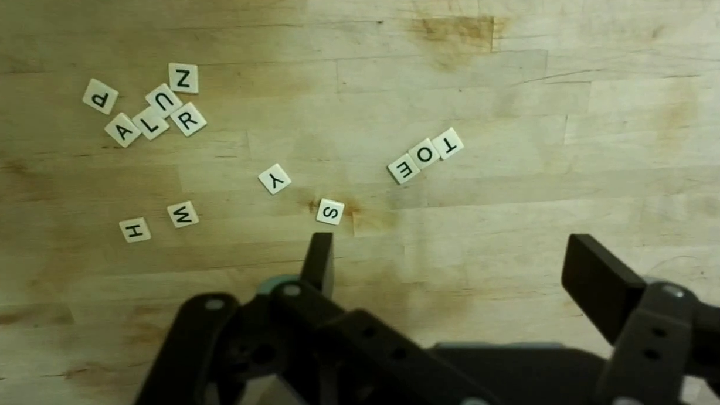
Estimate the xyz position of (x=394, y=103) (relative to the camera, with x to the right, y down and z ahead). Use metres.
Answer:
(0.025, -0.072, 0.313)

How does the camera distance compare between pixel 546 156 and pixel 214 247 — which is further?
pixel 214 247

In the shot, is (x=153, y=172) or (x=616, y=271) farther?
(x=153, y=172)

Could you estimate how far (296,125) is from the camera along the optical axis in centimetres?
31.8

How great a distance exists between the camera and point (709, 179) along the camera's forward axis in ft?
1.122

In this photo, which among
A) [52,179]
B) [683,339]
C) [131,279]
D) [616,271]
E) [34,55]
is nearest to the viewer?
[683,339]

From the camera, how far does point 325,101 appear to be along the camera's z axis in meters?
0.312

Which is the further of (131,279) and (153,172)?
(131,279)

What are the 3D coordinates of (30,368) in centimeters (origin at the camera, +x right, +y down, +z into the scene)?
(-30.2, 15.3, 39.8)

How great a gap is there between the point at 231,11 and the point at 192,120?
0.080 metres

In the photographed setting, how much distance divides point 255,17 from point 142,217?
0.583ft

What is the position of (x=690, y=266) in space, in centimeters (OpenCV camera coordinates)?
(29.1, 5.7, 37.4)

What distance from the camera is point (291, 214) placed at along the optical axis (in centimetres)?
34.5

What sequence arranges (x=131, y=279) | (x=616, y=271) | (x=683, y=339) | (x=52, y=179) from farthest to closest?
(x=131, y=279), (x=52, y=179), (x=616, y=271), (x=683, y=339)

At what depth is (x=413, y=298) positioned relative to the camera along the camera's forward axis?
14.93 inches

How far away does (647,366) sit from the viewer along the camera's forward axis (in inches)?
3.12

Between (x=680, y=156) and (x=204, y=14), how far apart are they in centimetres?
36.8

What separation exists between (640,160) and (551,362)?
1.020 feet

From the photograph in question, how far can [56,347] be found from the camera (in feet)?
1.278

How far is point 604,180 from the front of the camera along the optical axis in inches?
13.40

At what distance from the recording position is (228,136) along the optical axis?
1.050 feet

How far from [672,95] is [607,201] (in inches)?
3.52

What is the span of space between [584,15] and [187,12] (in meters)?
0.267
